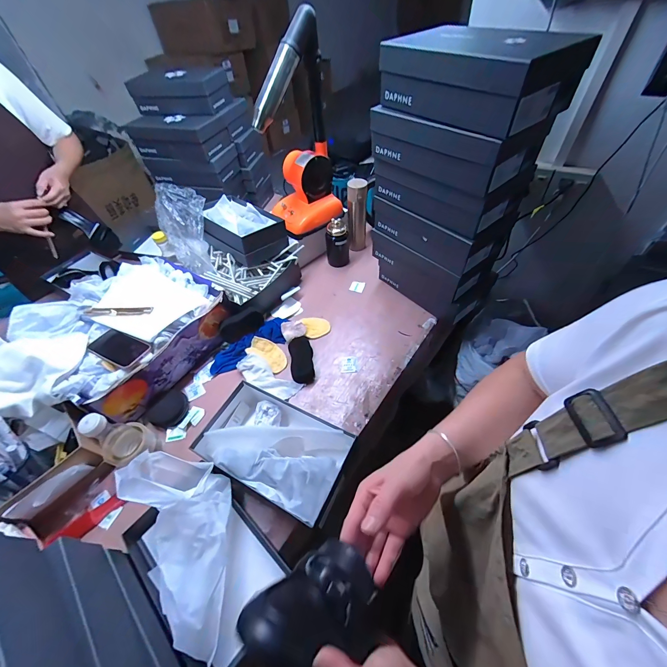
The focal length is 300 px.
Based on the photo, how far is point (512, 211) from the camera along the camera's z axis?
69.9 centimetres

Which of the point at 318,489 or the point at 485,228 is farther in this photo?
the point at 485,228

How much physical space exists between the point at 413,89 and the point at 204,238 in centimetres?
71.8

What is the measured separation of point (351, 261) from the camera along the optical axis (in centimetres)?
107.6

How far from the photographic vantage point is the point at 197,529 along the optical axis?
19.93 inches

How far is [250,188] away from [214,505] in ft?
3.780

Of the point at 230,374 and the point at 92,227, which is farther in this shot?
the point at 92,227

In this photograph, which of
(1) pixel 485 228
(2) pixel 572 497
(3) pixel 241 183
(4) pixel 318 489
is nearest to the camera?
(2) pixel 572 497

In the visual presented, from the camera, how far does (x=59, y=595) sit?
38.9 cm

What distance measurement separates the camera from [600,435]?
8.25 inches

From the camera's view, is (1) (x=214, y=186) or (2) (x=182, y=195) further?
(1) (x=214, y=186)

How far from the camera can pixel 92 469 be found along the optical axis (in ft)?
2.064

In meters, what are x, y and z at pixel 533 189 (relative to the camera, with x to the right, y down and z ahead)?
(0.545, -0.392, 0.814)

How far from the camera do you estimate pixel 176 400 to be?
770mm

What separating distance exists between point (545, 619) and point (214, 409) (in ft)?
2.265

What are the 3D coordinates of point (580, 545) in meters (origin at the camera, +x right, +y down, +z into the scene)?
(0.172, 0.147, 0.207)

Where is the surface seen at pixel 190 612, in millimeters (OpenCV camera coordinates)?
(-218, 425, 454)

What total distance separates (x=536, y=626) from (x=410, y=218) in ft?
2.342

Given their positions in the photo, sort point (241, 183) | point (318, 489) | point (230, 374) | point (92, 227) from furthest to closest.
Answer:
point (241, 183) > point (92, 227) > point (230, 374) > point (318, 489)

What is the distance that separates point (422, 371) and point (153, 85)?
131.6 cm

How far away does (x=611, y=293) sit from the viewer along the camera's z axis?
78.0 centimetres

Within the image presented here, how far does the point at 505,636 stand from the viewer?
0.825 ft

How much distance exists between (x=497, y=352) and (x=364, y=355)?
1.283 feet
